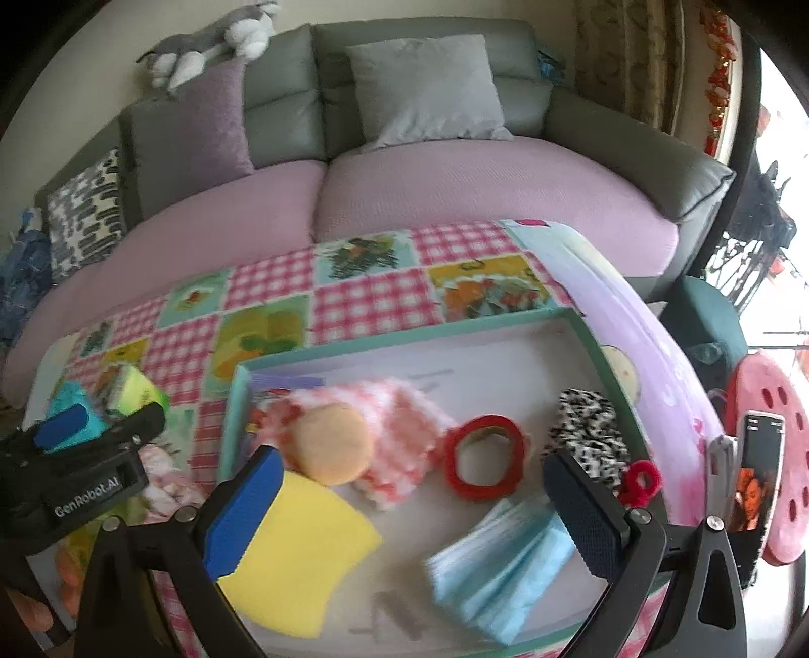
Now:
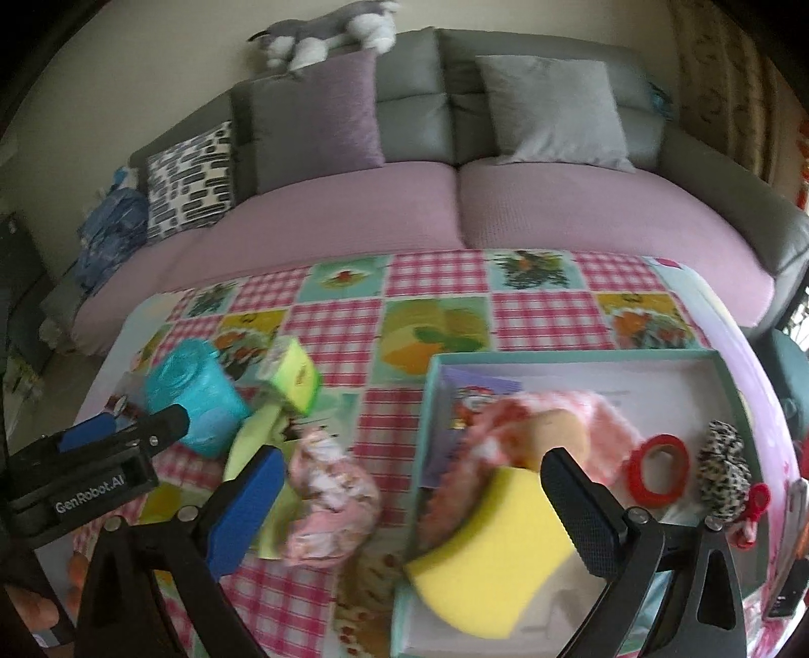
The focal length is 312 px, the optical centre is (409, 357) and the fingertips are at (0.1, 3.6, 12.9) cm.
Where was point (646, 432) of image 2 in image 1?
[463, 415]
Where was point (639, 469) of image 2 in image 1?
[453, 459]
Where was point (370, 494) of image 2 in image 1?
[197, 501]
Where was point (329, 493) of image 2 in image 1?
[158, 502]
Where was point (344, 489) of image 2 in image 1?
[173, 498]
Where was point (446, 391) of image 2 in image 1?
[248, 397]
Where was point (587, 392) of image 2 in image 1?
[385, 379]
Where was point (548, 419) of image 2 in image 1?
[314, 416]
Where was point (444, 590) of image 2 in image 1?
[241, 591]
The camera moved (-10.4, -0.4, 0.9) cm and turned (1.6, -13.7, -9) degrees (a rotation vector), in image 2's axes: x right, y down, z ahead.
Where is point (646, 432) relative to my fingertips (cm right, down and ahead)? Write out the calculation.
Match in image 1: (463, 415)
Lens distortion: too large to triangulate
Estimated depth ≈ 19.4 cm
Right of the camera ≈ 19.3 cm
Down from the camera ≈ 6.1 cm
Offset = (right, down, depth) − fingertips = (19.3, 6.1, 19.4) − (0.1, 3.6, 12.9) = (19.2, 2.5, 6.5) cm
Would closing now pinch that exact spot? no
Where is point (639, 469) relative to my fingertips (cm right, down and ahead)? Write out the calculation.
Match in image 1: (453, 459)
Lens distortion: too large to triangulate
Estimated depth ≈ 16.7 cm
Right of the camera ≈ 16.4 cm
Down from the camera ≈ 8.0 cm
Offset = (right, down, depth) − fingertips = (16.4, 8.0, 16.7) − (0.1, 3.6, 12.9) = (16.3, 4.4, 3.8) cm
Would closing now pinch that exact spot? no
